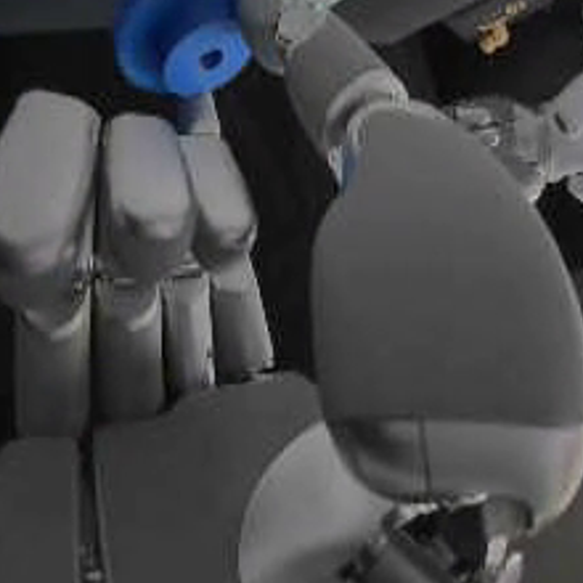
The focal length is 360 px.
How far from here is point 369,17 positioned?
40.8 centimetres

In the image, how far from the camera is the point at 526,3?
3.794 feet

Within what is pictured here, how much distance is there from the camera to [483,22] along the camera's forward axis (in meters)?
1.310

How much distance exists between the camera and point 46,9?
136 millimetres

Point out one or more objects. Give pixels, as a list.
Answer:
- gear (192,14)

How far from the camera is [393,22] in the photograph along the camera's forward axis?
0.479 m
